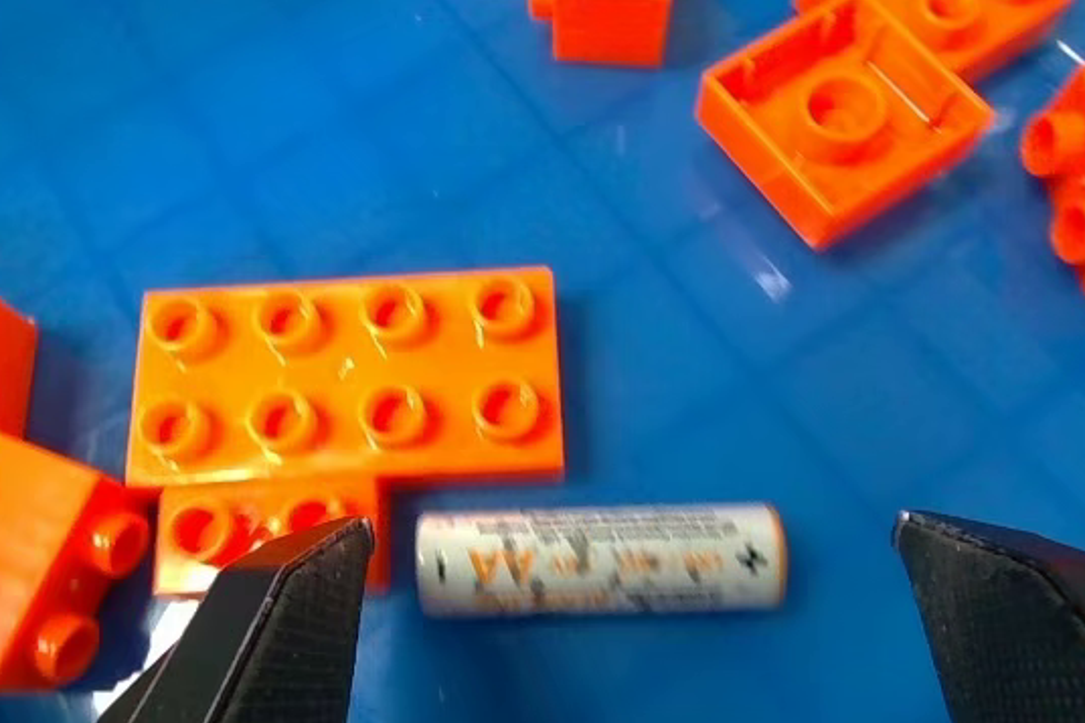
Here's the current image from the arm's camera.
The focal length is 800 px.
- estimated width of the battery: 0.6 in
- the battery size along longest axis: 2.0 in
